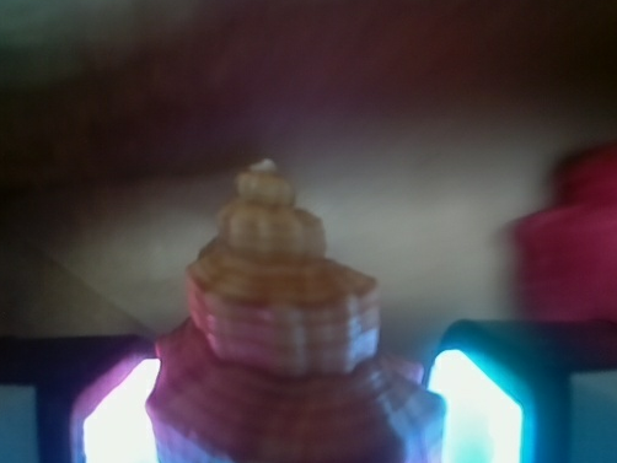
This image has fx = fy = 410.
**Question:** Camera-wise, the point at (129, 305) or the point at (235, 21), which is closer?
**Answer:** The point at (235, 21)

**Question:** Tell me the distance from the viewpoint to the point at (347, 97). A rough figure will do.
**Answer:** About 13 cm

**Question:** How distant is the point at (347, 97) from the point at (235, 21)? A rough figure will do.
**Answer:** About 4 cm

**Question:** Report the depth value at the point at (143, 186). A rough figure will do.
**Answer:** About 13 cm

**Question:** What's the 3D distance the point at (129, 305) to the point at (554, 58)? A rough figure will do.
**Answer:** About 16 cm

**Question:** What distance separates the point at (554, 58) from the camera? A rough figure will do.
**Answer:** About 13 cm

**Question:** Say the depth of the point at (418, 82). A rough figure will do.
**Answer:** About 13 cm

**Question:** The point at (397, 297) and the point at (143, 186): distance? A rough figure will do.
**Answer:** About 9 cm

